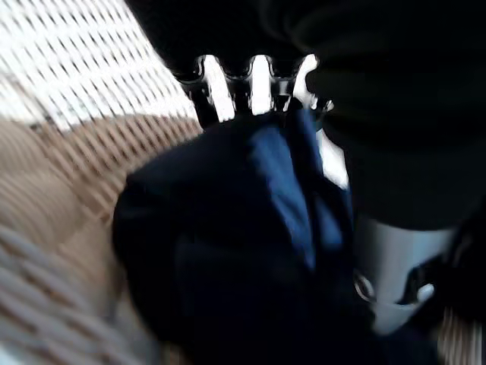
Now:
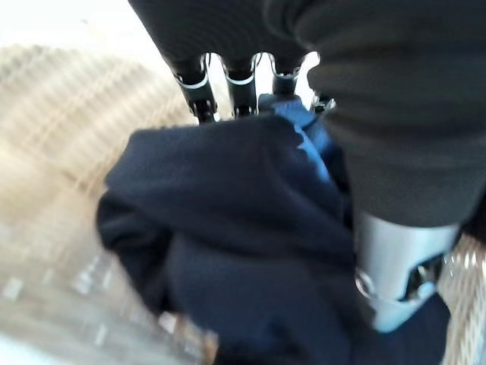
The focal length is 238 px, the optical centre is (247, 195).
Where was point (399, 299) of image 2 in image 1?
on the gripper
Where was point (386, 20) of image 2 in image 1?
on the gripper
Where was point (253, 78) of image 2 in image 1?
moved
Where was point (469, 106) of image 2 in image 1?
on the gripper
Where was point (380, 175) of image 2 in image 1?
on the gripper
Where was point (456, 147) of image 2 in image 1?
on the gripper
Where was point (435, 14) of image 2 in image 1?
on the gripper
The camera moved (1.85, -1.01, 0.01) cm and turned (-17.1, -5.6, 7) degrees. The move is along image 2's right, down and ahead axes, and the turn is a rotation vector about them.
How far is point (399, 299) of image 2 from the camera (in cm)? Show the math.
In image 1: it moves with the camera, so can't triangulate
Estimated depth ≈ 8.0 cm
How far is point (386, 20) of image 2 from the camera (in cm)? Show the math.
In image 1: it moves with the camera, so can't triangulate
Estimated depth ≈ 4.3 cm
